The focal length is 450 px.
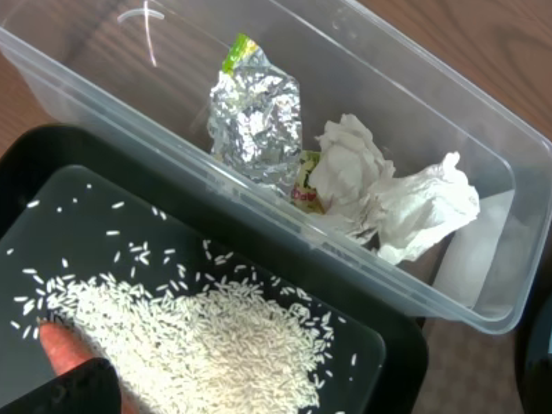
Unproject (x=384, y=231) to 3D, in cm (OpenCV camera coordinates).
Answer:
(7.1, 1.6, 28.8)

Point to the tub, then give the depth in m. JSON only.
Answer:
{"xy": [523, 221], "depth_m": 0.266}

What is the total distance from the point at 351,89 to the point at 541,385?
0.251 m

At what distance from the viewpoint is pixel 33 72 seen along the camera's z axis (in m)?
0.223

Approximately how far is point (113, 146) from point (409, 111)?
189 mm

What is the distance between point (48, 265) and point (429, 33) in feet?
1.156

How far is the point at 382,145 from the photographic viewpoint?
334mm

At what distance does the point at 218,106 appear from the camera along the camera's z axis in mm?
294

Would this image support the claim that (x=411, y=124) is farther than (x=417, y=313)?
Yes

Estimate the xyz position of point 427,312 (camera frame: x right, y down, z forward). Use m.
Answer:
(0.090, 0.063, 0.256)

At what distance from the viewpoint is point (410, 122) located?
0.305 metres

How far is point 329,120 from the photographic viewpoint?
32.6 cm

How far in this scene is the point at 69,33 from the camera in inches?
11.86

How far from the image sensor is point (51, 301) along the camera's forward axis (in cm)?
26.6

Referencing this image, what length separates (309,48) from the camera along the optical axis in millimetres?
296

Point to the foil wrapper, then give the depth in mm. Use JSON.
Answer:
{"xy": [254, 111], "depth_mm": 292}

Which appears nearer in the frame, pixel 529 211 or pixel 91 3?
pixel 529 211

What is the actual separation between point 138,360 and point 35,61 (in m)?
0.166

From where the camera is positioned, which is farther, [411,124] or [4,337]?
[411,124]
